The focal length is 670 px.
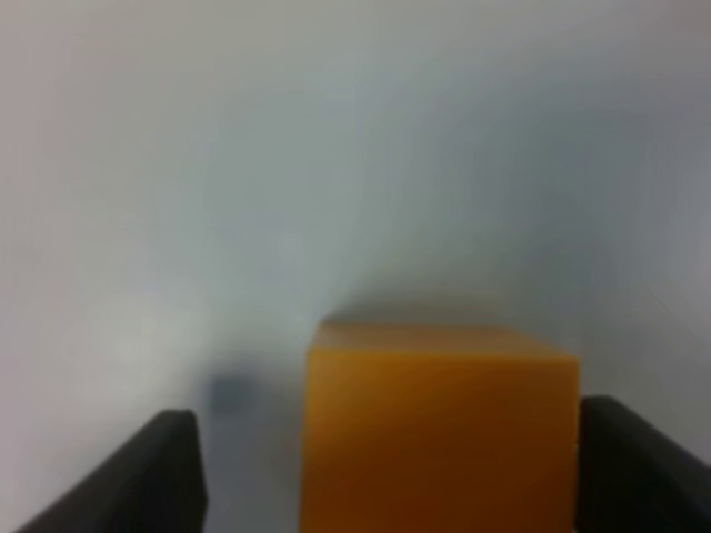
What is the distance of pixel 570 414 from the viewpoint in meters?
0.096

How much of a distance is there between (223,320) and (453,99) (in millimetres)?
63

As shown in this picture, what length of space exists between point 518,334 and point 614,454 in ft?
0.104

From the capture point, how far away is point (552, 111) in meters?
0.133

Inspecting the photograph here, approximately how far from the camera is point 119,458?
9.8 cm

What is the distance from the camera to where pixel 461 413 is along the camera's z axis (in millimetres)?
95

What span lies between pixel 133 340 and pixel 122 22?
0.061 meters

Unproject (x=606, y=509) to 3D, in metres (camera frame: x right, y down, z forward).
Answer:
(0.039, 0.037, 0.105)

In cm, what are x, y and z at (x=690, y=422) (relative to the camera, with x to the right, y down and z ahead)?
(6.7, 3.0, 13.5)

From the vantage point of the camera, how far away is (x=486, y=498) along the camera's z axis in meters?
0.095

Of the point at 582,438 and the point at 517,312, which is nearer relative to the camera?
the point at 582,438

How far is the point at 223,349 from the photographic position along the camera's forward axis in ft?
0.430

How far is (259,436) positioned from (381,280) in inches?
1.54

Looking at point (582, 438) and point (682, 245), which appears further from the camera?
point (682, 245)

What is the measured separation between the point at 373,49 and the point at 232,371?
6.9 centimetres

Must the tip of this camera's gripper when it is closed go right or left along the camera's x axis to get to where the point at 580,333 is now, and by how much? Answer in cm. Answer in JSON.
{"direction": "right", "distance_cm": 4.1}

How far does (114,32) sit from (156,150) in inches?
0.93

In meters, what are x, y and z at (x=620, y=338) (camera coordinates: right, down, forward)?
(0.053, 0.013, 0.134)

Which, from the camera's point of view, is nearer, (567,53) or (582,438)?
(582,438)

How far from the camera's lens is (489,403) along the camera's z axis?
95 mm

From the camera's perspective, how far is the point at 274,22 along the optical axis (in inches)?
5.15

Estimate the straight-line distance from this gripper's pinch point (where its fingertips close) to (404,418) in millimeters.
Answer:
27

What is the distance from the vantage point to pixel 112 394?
5.14 inches

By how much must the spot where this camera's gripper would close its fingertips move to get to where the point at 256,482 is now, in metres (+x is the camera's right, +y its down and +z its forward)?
(-0.024, 0.011, 0.013)
